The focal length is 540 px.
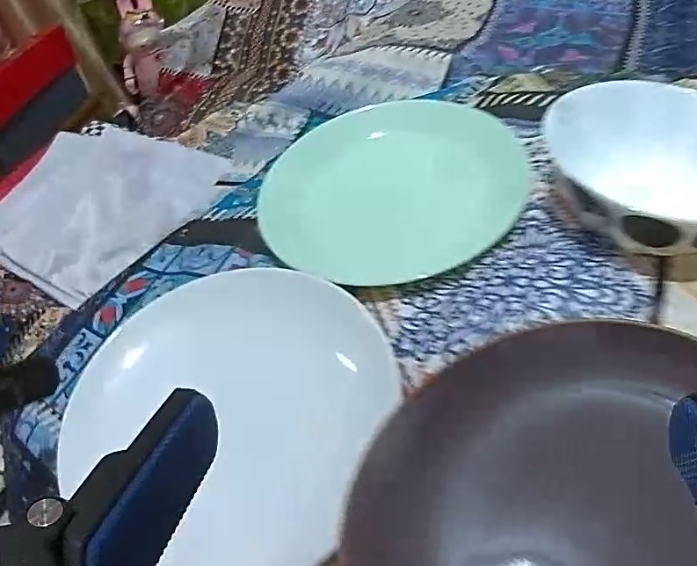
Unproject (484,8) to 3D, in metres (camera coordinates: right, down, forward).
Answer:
(0.180, -0.383, 0.673)

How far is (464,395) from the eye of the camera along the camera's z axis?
0.224 metres

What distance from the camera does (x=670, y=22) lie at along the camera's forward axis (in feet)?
1.716

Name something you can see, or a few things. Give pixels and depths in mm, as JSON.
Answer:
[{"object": "purple plate", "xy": [569, 544], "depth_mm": 182}, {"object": "white plate", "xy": [235, 420], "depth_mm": 274}]

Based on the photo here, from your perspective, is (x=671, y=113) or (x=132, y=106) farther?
(x=132, y=106)

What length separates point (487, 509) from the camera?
20.2cm

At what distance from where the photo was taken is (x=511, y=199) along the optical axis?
0.318 metres

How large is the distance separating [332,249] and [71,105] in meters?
0.931

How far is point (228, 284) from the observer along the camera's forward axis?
32.2 centimetres

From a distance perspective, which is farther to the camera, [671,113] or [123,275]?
[123,275]

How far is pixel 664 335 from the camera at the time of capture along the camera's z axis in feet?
0.681

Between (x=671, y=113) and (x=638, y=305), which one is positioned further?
(x=671, y=113)

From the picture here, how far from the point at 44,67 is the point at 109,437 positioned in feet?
3.100

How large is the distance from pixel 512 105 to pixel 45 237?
64.5cm

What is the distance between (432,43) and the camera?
23.67 inches

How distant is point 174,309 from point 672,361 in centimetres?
27.2

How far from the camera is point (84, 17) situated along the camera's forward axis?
145.5cm

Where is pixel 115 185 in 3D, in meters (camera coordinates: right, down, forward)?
(-0.338, -0.132, 0.722)
